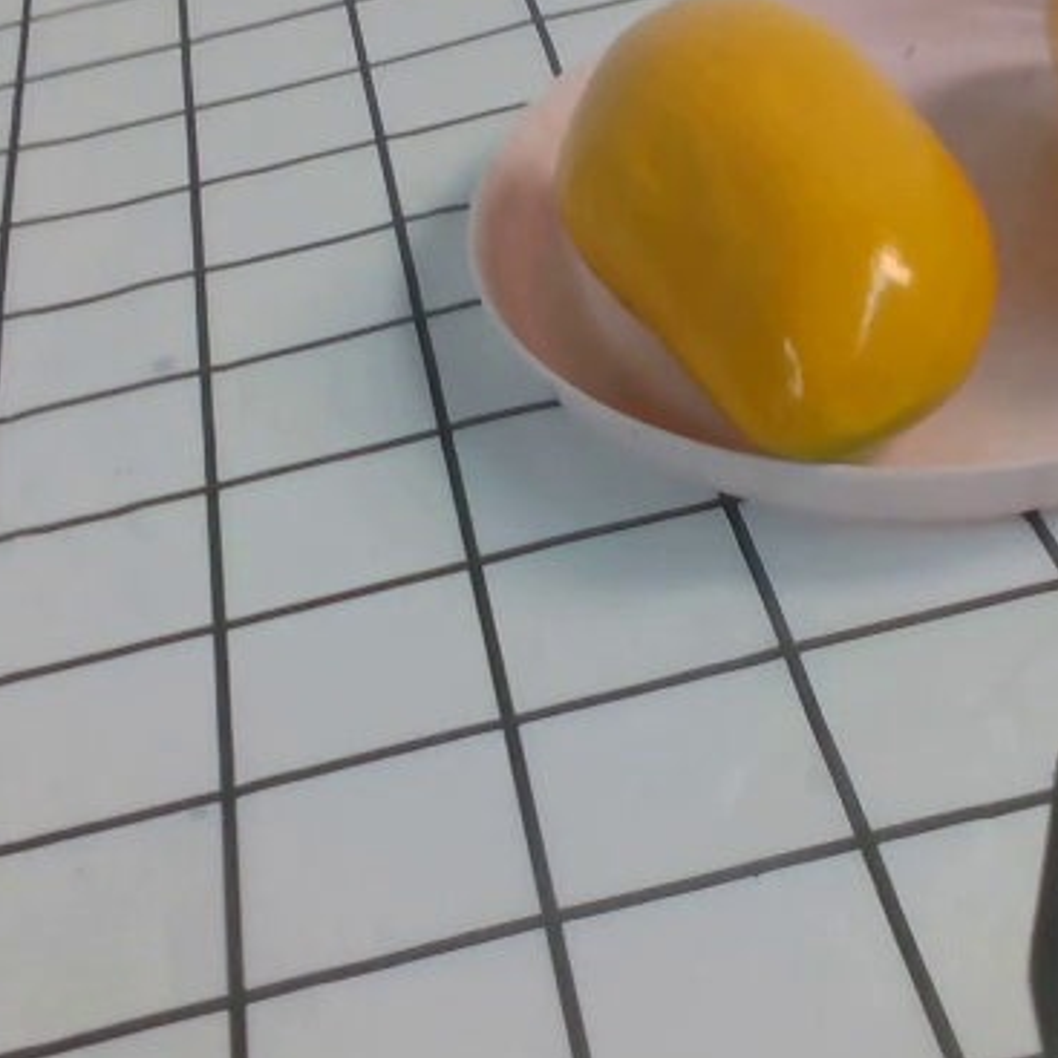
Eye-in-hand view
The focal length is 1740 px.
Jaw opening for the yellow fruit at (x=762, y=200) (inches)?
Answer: 2.4 inches
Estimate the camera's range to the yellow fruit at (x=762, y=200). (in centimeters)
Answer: 29.0 centimeters
